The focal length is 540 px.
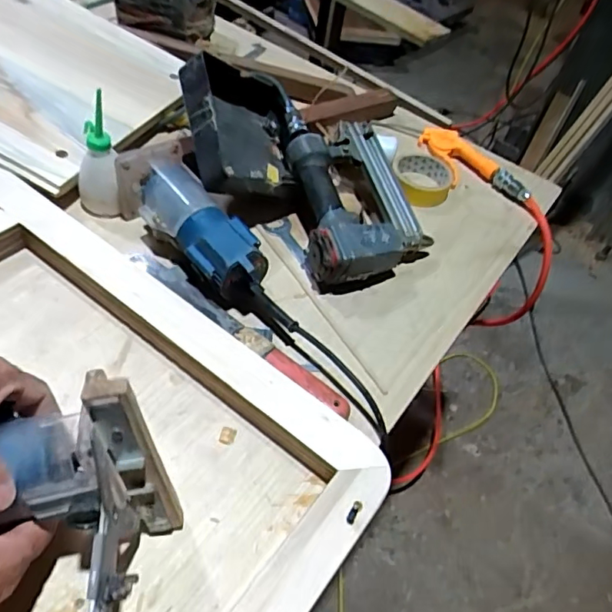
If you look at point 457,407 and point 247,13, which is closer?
point 247,13

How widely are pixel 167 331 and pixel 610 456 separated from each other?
133.2 centimetres

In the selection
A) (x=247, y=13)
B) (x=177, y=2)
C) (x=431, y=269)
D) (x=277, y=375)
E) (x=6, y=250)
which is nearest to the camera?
(x=277, y=375)

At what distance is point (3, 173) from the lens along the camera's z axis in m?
0.61

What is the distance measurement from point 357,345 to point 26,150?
17.54 inches

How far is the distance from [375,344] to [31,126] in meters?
0.49

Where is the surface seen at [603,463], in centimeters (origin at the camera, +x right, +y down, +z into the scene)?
(76.5, 40.6, 137.6)

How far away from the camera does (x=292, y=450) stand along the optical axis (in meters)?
0.49

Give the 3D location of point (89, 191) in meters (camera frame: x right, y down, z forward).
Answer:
(-0.259, -0.137, 0.641)

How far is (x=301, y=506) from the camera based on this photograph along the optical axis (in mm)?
470

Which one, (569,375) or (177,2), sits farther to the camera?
(569,375)

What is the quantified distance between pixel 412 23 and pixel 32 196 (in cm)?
80.0

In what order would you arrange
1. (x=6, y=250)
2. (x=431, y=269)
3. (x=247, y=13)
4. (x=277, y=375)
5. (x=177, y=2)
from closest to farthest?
(x=277, y=375), (x=6, y=250), (x=431, y=269), (x=177, y=2), (x=247, y=13)

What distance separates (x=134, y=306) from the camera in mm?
533

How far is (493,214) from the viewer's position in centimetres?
77.1

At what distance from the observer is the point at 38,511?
1.193 feet

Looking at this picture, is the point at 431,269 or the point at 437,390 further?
the point at 437,390

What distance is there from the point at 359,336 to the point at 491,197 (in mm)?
359

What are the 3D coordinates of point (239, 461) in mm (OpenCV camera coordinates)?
(-60, 140, 483)

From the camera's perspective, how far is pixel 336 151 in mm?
693

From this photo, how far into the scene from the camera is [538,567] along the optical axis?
1192 mm

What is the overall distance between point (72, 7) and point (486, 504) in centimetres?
129.4

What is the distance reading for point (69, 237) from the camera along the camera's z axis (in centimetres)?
57.5
